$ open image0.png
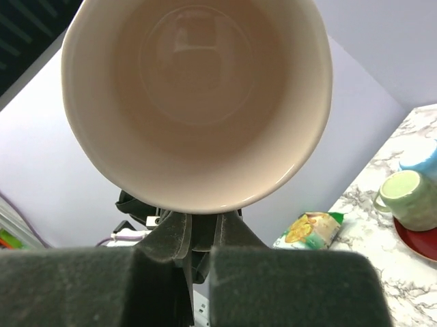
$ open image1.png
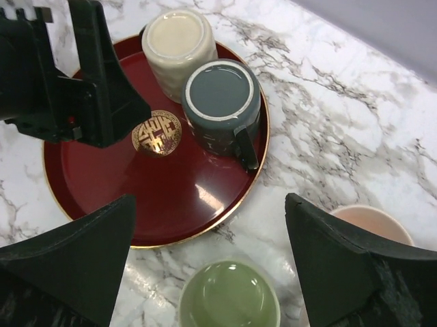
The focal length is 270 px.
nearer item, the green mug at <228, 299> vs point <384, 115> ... The green mug at <228, 299>
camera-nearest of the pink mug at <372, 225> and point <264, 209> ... The pink mug at <372, 225>
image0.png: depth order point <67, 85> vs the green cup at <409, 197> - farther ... The green cup at <409, 197>
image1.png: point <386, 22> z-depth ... 34 cm
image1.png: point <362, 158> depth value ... 33 cm
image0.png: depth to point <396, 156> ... 74 cm
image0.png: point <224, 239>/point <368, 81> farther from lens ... Point <368, 81>
